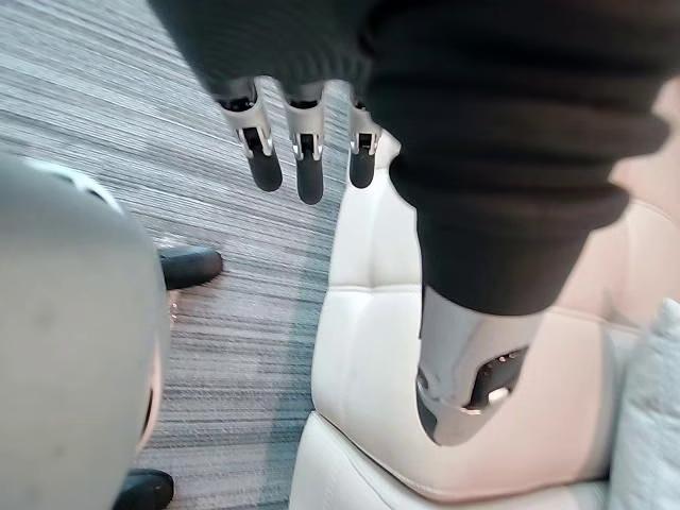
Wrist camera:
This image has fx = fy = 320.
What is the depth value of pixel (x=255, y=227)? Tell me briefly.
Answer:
Maybe 60.5 cm.
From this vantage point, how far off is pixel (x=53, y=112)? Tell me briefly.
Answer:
Looks like 48.1 cm.
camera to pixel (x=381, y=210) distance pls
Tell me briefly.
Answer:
Roughly 41.1 cm.
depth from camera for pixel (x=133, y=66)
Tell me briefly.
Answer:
It's 54.0 cm away.
